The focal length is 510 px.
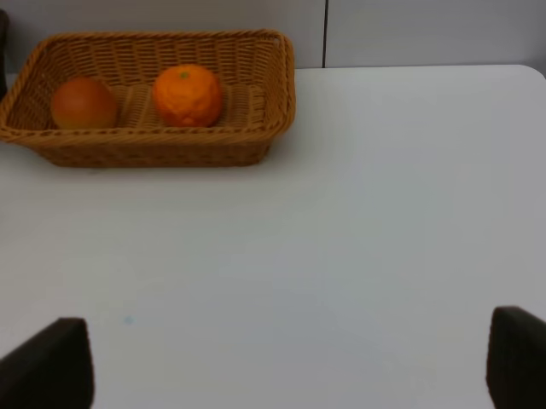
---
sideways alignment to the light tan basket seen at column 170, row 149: left: 4 inches
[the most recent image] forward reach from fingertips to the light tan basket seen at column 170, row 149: 16 inches
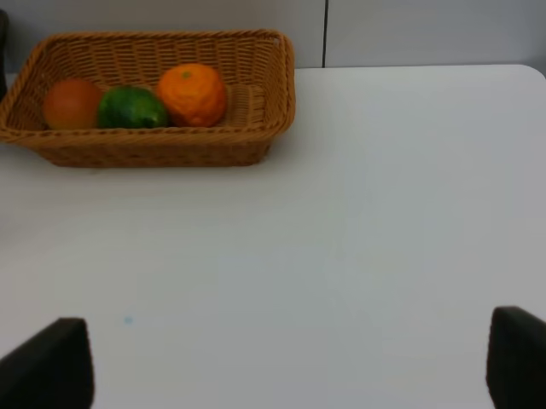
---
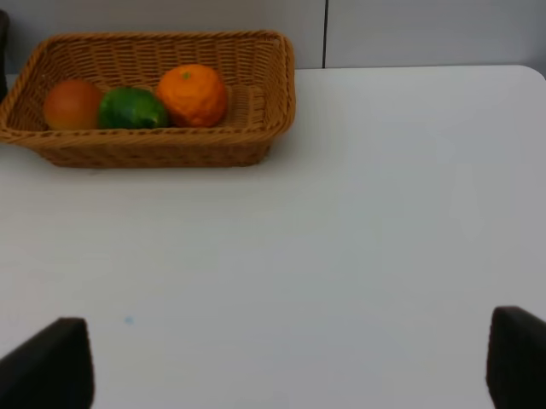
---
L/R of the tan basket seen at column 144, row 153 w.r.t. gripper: left
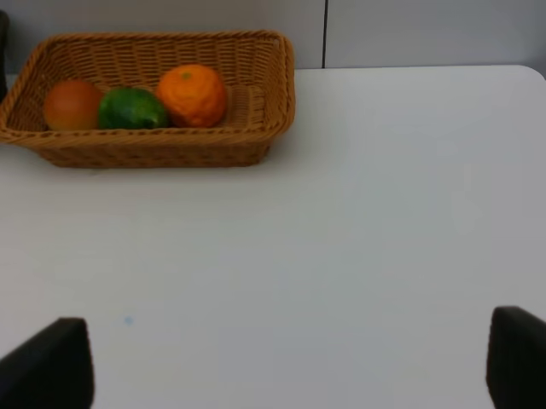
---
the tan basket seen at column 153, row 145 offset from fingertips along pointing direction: 15 inches
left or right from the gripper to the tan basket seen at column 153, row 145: left
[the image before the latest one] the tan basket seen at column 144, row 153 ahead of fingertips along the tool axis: 16 inches
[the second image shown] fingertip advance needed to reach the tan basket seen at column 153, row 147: 16 inches
